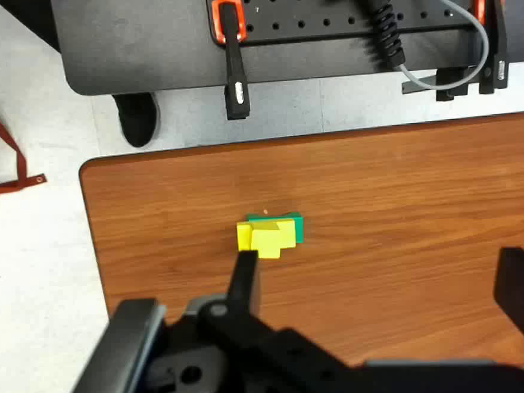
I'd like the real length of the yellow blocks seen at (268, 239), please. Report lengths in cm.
About 6cm.
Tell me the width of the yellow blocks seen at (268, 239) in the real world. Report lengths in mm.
About 40mm.
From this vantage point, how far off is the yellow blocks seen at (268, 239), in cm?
About 45cm.
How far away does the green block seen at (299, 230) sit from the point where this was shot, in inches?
About 19in.
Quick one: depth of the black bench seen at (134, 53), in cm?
About 45cm.
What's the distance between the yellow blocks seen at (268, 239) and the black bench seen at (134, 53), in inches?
About 9in.
